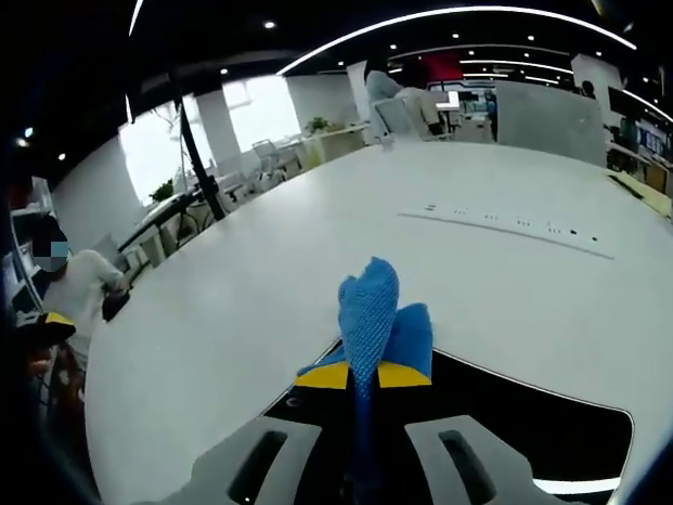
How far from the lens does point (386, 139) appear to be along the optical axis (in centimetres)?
72.7

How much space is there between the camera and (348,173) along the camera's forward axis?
1.813 feet

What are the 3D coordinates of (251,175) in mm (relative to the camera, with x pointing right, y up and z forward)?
(-1707, 1558, 4198)

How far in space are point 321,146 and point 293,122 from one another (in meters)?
1.855

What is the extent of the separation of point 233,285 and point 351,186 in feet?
0.992

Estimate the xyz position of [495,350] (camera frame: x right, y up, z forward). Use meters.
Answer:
(0.100, -0.062, 0.109)

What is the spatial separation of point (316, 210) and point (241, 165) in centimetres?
441.8

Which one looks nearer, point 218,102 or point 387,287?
point 387,287

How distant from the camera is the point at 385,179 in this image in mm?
441

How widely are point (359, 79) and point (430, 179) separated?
607.2 cm

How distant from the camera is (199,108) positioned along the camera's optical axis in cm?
318.2

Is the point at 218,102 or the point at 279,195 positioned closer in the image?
the point at 279,195

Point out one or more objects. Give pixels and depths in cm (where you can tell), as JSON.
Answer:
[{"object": "white table", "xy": [261, 287], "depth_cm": 23.9}, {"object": "blue cleaning cloth", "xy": [372, 320], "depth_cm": 10.9}, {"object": "mirror", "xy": [510, 423]}]

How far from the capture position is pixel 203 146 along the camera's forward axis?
11.358 feet

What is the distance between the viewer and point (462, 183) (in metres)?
0.336

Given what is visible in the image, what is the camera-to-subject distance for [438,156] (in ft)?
1.725

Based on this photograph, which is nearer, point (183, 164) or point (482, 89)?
point (183, 164)

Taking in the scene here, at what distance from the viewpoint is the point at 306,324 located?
0.178 meters
